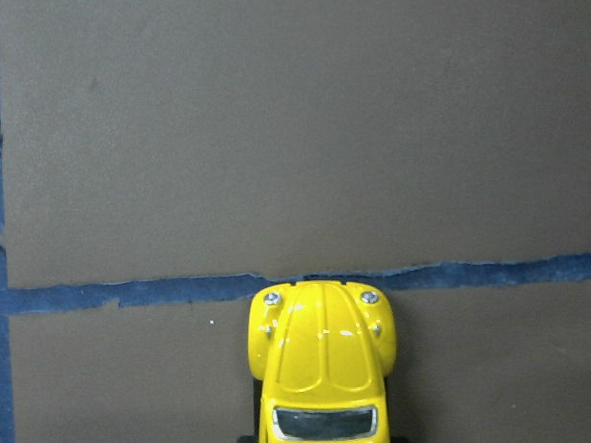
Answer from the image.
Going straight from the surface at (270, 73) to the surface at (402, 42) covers five centimetres.
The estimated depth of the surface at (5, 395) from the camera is sixteen centimetres.
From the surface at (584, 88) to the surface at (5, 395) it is twenty-four centimetres.
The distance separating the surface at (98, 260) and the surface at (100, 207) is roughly two centimetres.
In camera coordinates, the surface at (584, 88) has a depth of sixteen centimetres.
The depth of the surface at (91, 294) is sixteen centimetres.
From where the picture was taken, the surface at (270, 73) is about seventeen centimetres away.
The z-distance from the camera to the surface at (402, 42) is sixteen centimetres.
